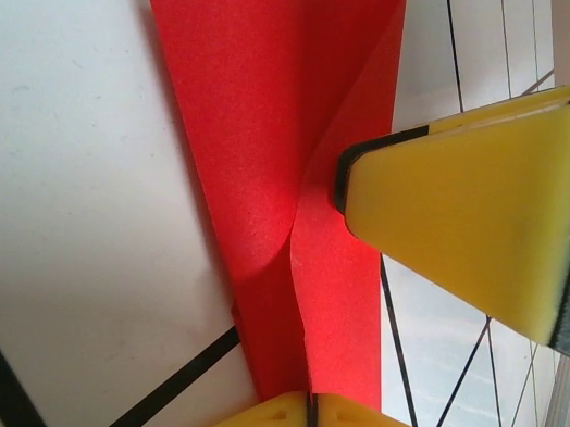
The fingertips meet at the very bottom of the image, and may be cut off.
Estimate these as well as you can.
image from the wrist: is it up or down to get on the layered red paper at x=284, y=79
Up.
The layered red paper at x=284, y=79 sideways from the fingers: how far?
0.6 cm to the left.
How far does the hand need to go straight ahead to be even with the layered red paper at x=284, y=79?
2.7 cm.
